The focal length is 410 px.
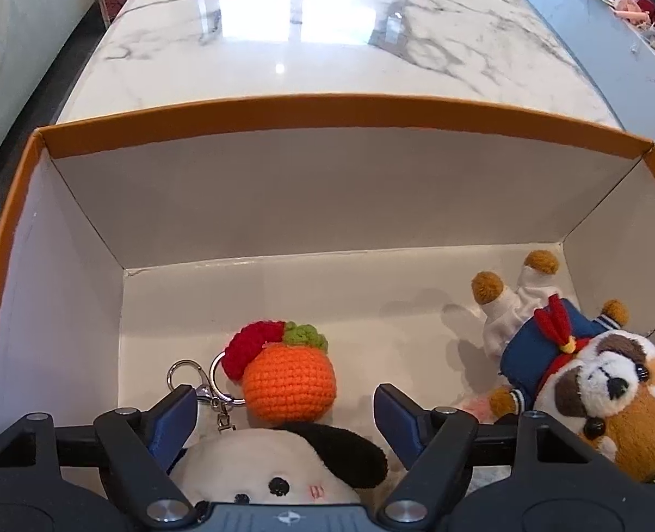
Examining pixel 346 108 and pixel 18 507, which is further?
pixel 346 108

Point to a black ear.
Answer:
(348, 456)

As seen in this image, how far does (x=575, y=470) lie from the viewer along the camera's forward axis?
6.2 cm

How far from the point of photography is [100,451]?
0.078 m

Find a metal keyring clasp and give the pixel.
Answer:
(193, 377)

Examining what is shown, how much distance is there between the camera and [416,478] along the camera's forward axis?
0.226 ft

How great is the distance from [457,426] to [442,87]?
0.350 metres

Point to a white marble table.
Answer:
(332,35)

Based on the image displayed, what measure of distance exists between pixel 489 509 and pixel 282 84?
0.353 m

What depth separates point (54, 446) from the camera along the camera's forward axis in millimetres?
67

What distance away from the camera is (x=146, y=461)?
0.228 ft

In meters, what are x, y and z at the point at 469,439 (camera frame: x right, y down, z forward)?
(0.034, 0.040, 0.085)

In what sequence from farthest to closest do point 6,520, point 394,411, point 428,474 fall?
point 394,411, point 428,474, point 6,520

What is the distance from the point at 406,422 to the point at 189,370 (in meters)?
0.126

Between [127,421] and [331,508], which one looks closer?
[331,508]

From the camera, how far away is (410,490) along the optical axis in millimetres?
65

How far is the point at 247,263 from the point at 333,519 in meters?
0.179

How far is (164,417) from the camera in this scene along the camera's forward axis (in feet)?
0.331

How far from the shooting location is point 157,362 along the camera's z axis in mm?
195

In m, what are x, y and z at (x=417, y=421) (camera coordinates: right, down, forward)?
(0.025, 0.042, 0.104)

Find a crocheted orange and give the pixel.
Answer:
[288, 379]
